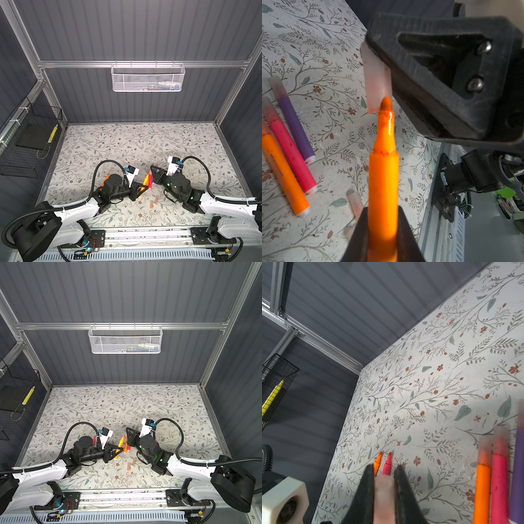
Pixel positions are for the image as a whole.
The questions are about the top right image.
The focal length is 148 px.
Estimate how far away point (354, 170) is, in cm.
24.4
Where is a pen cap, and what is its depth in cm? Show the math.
Location: (376, 84)
Endpoints: (364, 78), (390, 74)
Span in the image = sqrt((390 - 364)**2 + (78 - 74)**2) = 26 px
True span ~ 1.5 cm
Distance = focal length * true span / span in the image = 148 * 1.5 / 26 = 8.5 cm
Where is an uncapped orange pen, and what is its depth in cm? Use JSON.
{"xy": [383, 172], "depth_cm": 6.7}
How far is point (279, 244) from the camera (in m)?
0.147
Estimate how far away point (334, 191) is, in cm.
20.6
